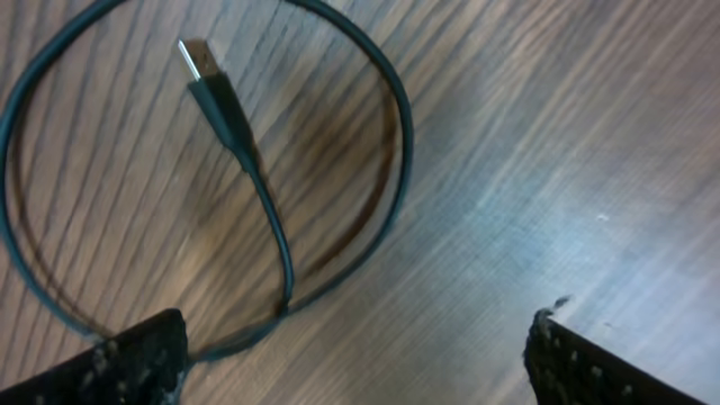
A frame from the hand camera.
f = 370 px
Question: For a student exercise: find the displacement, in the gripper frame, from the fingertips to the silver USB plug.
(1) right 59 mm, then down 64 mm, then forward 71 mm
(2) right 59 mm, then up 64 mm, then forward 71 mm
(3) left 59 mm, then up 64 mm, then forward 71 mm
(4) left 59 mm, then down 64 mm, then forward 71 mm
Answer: (3)

